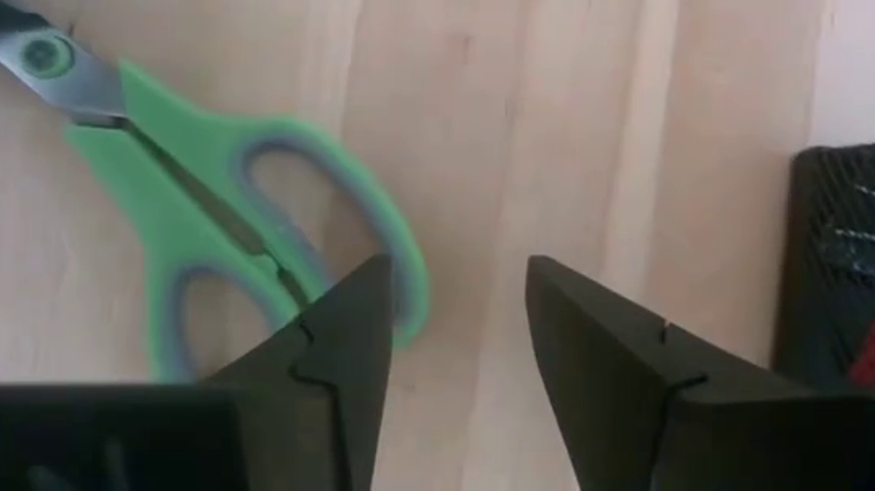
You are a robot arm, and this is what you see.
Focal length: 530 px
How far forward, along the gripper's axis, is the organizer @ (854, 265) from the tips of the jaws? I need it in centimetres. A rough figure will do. 3 cm
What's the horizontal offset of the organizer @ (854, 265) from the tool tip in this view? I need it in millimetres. 109 mm right
